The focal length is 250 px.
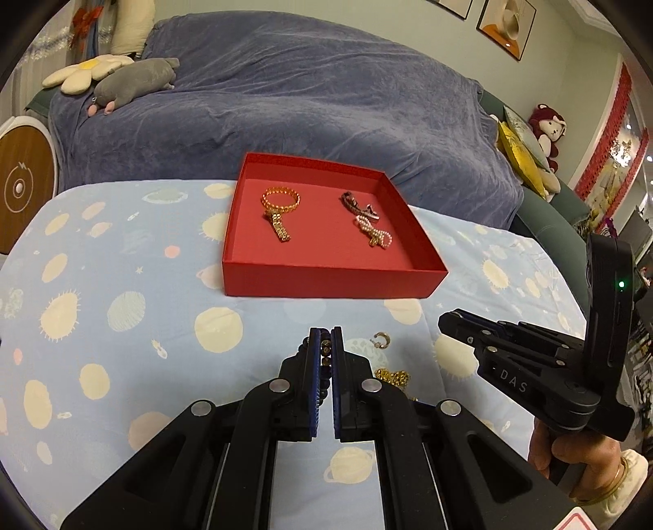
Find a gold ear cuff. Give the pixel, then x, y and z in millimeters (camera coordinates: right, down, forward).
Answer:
(381,341), at (54, 68, 248)

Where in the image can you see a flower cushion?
(87, 69)

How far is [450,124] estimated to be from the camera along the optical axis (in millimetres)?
1073

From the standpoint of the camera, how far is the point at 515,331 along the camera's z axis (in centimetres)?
16.4

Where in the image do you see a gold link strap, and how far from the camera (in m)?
(280,232), 0.312 m

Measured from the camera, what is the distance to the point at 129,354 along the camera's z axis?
0.542 ft

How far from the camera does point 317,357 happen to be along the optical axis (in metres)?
0.10

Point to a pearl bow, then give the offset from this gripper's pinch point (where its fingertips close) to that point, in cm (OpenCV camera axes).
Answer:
(373,234), offset (6.3, -9.0, 21.8)

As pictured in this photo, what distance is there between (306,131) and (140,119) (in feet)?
1.97

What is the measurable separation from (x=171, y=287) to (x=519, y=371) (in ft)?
0.96

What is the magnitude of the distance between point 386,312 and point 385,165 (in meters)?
0.71

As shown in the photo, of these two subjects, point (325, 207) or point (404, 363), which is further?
point (325, 207)

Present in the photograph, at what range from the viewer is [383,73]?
3.138 ft

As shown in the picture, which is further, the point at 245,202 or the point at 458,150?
the point at 458,150

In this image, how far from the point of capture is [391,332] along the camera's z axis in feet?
0.85

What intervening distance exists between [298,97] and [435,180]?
0.67 meters

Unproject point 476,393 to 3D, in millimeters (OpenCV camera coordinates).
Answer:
(167, 134, 227)

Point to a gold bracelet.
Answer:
[280,199]

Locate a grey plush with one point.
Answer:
(134, 79)

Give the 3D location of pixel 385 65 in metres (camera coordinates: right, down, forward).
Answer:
(0.298, -1.080, 0.949)

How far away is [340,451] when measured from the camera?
0.17 m

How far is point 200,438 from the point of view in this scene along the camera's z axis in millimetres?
50

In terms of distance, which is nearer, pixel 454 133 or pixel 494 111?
pixel 454 133
